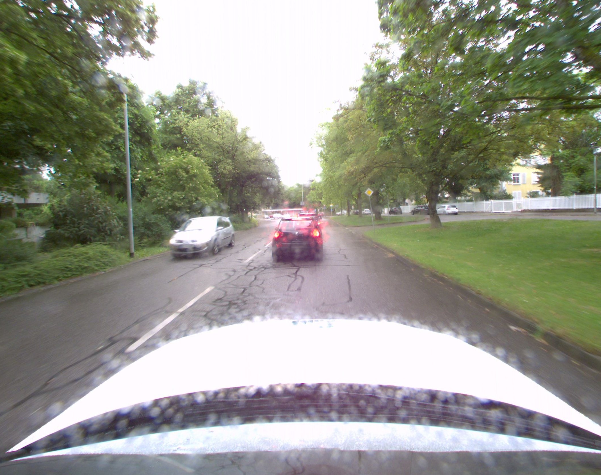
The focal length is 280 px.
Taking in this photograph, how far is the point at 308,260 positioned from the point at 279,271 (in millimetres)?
1777

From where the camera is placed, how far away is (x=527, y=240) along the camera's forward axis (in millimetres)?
9573

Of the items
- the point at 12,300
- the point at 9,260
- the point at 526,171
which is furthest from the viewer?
the point at 526,171

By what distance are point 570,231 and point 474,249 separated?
5435 mm

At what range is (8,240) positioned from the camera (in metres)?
8.61

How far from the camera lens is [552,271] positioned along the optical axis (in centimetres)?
557

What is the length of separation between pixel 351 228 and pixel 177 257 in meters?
18.0

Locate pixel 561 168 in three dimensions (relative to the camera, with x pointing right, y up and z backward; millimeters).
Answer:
(24369, 6356, -24541)

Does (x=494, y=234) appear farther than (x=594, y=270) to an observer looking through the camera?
Yes

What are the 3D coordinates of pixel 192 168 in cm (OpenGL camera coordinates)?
(-665, 423, -1704)

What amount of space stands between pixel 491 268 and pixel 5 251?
40.6 ft

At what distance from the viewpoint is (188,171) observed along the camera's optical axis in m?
18.1

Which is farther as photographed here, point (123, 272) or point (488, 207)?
point (488, 207)

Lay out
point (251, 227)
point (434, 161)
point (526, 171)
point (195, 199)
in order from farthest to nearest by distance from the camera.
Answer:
point (526, 171) > point (251, 227) > point (195, 199) > point (434, 161)

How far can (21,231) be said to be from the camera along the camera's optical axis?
331 inches

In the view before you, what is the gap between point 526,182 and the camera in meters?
44.6

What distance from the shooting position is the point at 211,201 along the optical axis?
18.1 m

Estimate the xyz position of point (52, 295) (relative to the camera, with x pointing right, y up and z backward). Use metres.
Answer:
(-5.55, -1.24, -6.52)

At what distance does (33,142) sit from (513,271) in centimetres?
1606

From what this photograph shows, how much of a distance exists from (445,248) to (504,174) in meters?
36.5

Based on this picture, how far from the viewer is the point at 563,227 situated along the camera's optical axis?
1179cm

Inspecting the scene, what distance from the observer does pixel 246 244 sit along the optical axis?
50.0 ft

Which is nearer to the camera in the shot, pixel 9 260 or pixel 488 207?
pixel 9 260
